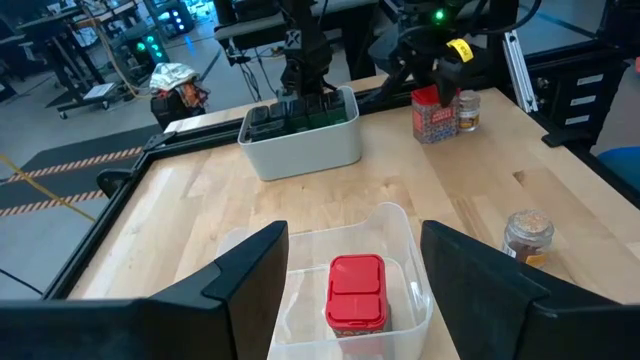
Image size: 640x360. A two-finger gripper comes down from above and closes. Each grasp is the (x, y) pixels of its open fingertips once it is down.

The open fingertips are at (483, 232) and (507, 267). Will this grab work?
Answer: No

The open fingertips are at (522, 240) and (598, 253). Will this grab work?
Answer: No

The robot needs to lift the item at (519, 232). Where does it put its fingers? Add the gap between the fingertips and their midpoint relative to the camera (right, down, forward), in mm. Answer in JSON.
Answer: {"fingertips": [[492, 232], [562, 252]], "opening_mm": 62, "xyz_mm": [208, 60, 329]}

